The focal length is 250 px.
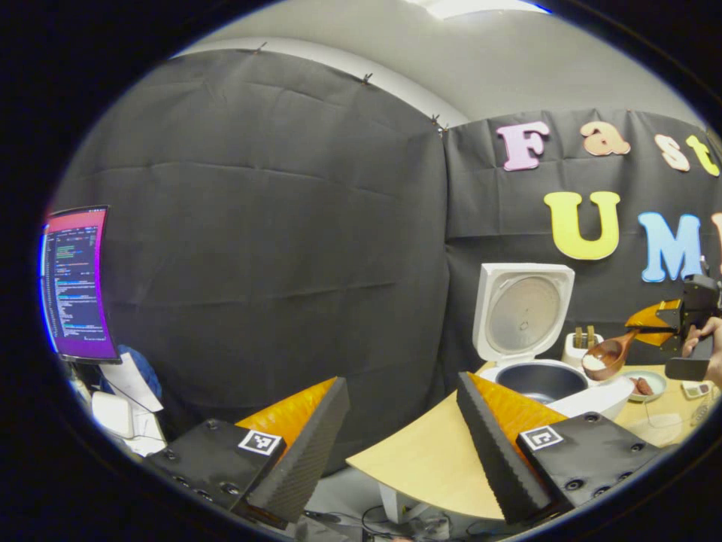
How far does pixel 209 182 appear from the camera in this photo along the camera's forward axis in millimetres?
544

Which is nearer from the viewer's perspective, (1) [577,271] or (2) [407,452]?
(2) [407,452]

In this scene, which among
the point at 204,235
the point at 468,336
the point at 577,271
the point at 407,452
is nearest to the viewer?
the point at 407,452

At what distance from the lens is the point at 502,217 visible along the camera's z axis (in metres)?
0.984

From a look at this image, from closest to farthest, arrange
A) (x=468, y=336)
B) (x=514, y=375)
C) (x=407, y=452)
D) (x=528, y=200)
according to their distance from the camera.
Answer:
1. (x=407, y=452)
2. (x=514, y=375)
3. (x=528, y=200)
4. (x=468, y=336)

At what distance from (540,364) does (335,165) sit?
98.2 cm

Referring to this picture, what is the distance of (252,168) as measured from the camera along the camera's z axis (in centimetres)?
62.1

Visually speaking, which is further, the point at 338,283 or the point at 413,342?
the point at 413,342

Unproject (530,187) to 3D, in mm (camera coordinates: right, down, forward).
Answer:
(785, -461, 865)

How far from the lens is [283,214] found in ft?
2.302

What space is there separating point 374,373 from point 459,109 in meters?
3.688

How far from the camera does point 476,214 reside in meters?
1.107

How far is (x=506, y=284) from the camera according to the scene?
1.465 ft

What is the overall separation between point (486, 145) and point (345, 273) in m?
1.147

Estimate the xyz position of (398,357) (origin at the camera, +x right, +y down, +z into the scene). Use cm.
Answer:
(15.8, 44.6, 100.8)

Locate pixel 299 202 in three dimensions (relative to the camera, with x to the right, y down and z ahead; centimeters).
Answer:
(-20.3, -24.7, 73.2)

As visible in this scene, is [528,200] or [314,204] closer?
[314,204]

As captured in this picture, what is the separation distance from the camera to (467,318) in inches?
42.68

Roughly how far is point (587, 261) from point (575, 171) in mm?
486

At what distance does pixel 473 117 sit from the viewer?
2.555 m

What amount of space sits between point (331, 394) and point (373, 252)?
83.0cm

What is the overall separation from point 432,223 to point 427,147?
1.761ft

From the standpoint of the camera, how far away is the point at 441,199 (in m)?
1.215
